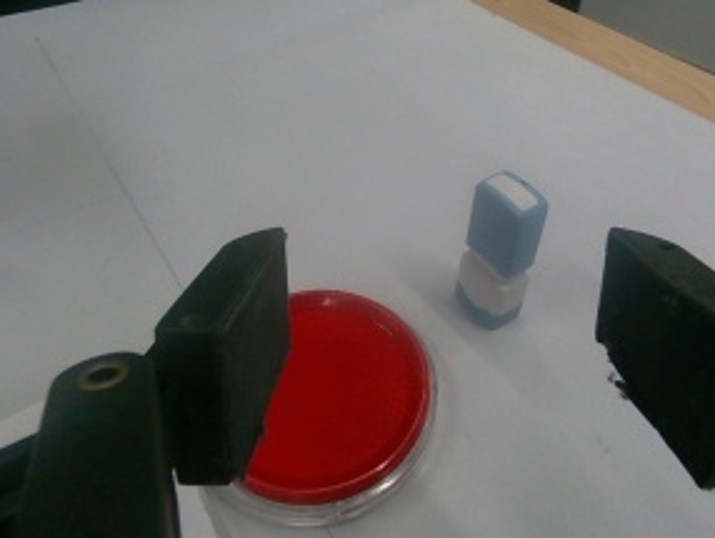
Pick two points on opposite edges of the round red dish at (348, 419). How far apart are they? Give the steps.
True size ≈ 7.0 cm
Opposite edges: (322, 504), (374, 303)
Size in the image = √((374 - 322)² + (504 - 303)²) = 208 px
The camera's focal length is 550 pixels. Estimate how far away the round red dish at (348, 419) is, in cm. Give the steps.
Depth = focal length · true size / size in the image = 550 · 7.0 / 208 = 18.5 cm
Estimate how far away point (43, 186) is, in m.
0.267
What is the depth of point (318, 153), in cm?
29.1
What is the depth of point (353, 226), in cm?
25.2
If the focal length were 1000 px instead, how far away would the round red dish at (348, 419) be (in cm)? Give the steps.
Depth = focal length · true size / size in the image = 1000 · 7.0 / 208 = 33.7 cm
